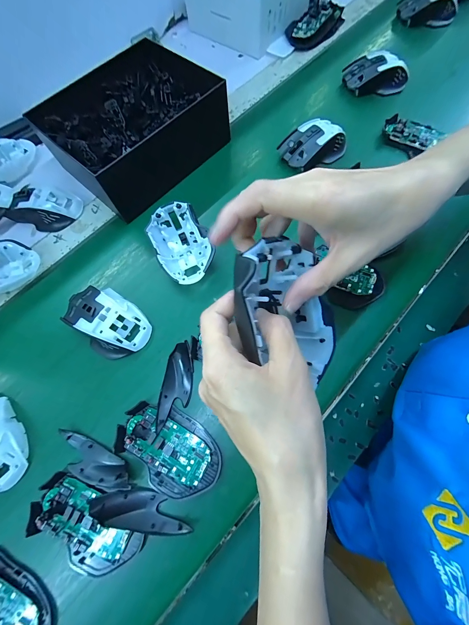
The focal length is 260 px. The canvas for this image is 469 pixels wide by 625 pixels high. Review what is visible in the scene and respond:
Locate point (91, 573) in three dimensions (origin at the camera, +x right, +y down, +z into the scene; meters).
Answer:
(-0.137, 0.251, 0.248)

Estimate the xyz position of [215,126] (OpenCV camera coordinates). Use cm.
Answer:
(-2.8, -28.1, 39.0)

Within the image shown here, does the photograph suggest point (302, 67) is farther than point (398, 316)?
Yes

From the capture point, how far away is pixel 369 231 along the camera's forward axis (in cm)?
15.6

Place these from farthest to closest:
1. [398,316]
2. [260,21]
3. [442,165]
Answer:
[260,21] → [398,316] → [442,165]

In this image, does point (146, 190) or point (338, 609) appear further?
point (338, 609)

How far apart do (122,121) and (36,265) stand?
0.265 m

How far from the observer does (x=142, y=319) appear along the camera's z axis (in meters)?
0.325

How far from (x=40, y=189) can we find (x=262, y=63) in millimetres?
471

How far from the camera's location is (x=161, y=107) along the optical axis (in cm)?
42.2

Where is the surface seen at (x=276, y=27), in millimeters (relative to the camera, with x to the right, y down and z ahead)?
(81, -544, 492)

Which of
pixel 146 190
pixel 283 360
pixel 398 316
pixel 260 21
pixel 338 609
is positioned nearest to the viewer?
pixel 283 360

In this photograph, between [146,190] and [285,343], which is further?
[146,190]

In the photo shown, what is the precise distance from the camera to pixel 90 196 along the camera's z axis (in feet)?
1.350

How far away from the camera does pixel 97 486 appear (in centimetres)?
26.6

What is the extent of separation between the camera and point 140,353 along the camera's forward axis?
320 mm

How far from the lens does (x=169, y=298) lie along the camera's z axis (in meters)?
0.354

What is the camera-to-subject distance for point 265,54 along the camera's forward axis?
502 millimetres

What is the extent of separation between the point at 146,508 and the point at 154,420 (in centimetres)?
8.3

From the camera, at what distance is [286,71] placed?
0.489 m

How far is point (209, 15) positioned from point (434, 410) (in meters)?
0.745

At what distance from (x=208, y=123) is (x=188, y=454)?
0.440 m

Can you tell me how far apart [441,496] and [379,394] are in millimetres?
126
